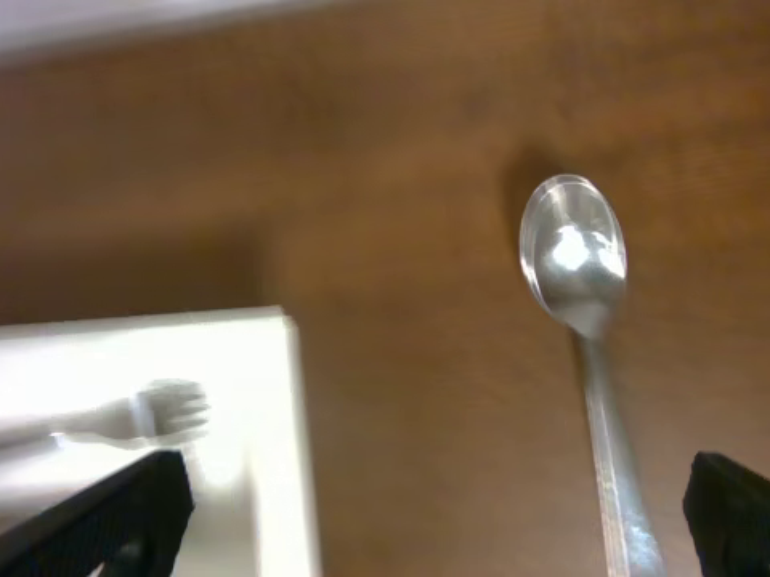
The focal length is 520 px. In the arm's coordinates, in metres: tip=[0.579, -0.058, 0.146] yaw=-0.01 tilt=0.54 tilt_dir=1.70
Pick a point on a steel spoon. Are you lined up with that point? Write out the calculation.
Steel spoon: pixel (570, 239)
Where the gripper would land: (459, 393)
Error right in the picture ≈ 0.049 m
Error up in the picture ≈ 0.070 m
Picture right, in the arm's axes = (cos(yaw), sin(yaw)) = (cos(-0.01), sin(-0.01)) = (1.000, -0.010)
Picture up, in the arm's axes = (-sin(yaw), cos(yaw)) = (0.010, 1.000)
Move = error right × picture right + error up × picture up = 0.049 × (1.000, -0.010) + 0.070 × (0.010, 1.000) = (0.050, 0.070) m
New position = tip + move = (0.579, -0.058) + (0.050, 0.070) = (0.629, 0.012) m
Length of the move = √(0.050² + 0.070²) = 0.086 m
Lined up (within 0.02 m)? 0.086 ≥ 0.02, so no
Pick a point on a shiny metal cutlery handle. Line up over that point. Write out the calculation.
Shiny metal cutlery handle: pixel (631, 544)
Where the gripper would land: (459, 393)
Error right in the picture ≈ 0.077 m
Error up in the picture ≈ -0.065 m
Picture right, in the arm's axes = (cos(yaw), sin(yaw)) = (cos(-0.01), sin(-0.01)) = (1.000, -0.010)
Picture up, in the arm's axes = (-sin(yaw), cos(yaw)) = (0.010, 1.000)
Move = error right × picture right + error up × picture up = 0.077 × (1.000, -0.010) + (-0.065) × (0.010, 1.000) = (0.076, -0.066) m
New position = tip + move = (0.579, -0.058) + (0.076, -0.066) = (0.655, -0.124) m
Length of the move = √(0.076² + (-0.066)²) = 0.101 m
Lined up before the move (within 0.02 m)? 0.101 ≥ 0.02, so no
